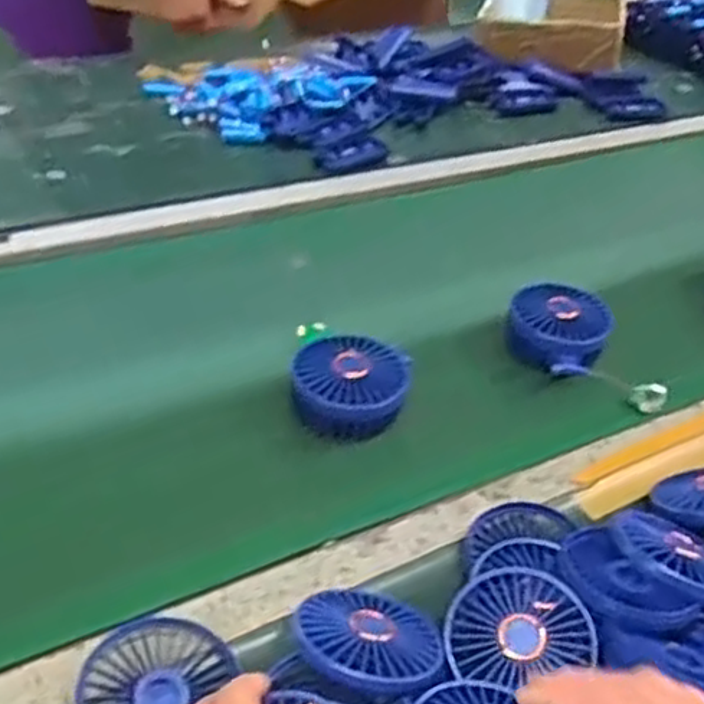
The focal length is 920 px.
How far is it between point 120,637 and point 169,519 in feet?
0.870

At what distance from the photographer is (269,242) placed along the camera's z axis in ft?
2.832

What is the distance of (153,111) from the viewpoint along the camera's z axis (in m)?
1.038

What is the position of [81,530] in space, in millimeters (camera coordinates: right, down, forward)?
(-215, 142, 739)

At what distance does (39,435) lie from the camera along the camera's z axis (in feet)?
2.402

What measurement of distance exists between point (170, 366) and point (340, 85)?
462mm

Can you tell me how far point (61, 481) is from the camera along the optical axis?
0.738 meters

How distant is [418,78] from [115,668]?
82.4cm

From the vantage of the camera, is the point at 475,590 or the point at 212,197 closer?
the point at 475,590

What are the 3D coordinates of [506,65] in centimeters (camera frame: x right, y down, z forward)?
(19.6, -36.4, 116.4)

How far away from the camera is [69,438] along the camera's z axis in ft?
2.452

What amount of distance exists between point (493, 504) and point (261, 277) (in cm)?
33.2

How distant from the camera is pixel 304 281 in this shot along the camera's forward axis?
0.879m

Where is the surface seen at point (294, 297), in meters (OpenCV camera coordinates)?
(-0.054, -0.052, 0.872)

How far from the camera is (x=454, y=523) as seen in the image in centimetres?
63.2

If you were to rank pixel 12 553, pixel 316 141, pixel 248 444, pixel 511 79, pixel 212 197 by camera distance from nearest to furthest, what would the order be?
1. pixel 12 553
2. pixel 248 444
3. pixel 212 197
4. pixel 316 141
5. pixel 511 79

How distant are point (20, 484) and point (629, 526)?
45.4 centimetres

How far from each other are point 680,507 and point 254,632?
0.296 m

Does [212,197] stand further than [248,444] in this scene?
Yes

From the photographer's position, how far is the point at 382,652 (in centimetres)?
51.1

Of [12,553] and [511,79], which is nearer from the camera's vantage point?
[12,553]

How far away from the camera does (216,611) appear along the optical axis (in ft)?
1.795

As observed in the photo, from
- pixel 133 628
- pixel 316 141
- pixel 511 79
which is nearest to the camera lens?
pixel 133 628
